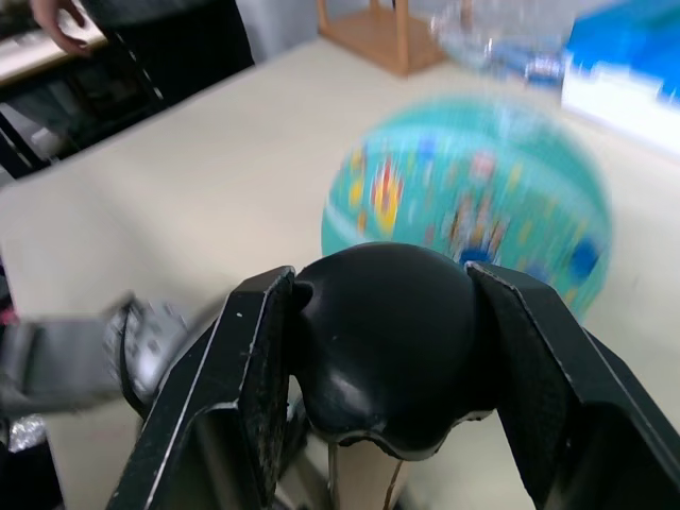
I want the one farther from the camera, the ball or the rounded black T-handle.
The ball.

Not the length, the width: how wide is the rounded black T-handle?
4 centimetres.

